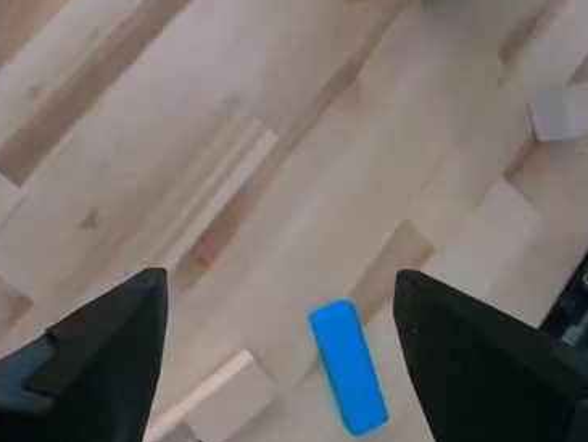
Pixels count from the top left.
Between point (0, 165) and the tan bar at (207, 404), the nearer to the camera turns out to be point (0, 165).
Seen from the camera, point (157, 249) lies at a depth of 28 cm.
The distance from the camera to the blue bar at (347, 370) is 31 cm.
The estimated depth of point (171, 304) from the camera is 28 cm.
